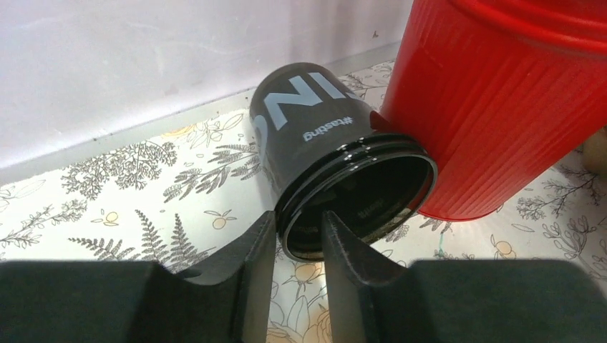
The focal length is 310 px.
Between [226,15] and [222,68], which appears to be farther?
[222,68]

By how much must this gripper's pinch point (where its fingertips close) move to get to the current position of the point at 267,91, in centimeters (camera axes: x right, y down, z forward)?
(-2.0, -6.8, 3.3)

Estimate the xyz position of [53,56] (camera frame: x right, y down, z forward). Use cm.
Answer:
(-15.9, -7.5, 19.3)

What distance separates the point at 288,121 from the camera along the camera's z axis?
157 millimetres

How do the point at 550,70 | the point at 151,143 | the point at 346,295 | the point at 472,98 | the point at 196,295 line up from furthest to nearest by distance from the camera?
the point at 151,143
the point at 472,98
the point at 550,70
the point at 346,295
the point at 196,295

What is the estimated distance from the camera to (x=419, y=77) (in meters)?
0.152

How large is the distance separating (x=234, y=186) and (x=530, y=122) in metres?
0.174

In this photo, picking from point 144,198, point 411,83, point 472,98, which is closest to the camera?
point 472,98

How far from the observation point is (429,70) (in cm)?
14.4

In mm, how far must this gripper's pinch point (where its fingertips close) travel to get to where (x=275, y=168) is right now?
25

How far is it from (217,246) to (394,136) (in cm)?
12.9

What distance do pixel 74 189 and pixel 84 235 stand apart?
1.54 inches

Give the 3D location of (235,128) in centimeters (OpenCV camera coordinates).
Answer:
(-5.5, -3.6, 24.4)

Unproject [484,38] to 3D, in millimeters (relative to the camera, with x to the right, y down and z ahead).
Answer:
(68, -52, 116)

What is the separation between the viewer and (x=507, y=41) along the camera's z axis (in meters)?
0.111

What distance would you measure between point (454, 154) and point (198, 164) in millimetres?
171

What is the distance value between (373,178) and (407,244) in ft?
0.164

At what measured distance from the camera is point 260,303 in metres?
0.089

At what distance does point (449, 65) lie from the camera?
133 millimetres

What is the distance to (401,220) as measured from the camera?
0.600ft

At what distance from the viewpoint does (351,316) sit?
0.062 metres

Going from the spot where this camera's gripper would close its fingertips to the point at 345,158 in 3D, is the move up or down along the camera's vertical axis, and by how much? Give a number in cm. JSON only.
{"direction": "up", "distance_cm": 2.5}

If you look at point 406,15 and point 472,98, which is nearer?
point 472,98

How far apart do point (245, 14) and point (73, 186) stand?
0.176 meters

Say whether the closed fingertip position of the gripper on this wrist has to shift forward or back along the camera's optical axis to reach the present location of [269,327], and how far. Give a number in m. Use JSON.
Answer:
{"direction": "forward", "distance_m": 0.024}

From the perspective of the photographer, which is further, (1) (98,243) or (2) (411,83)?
(1) (98,243)

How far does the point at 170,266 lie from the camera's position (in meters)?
0.190
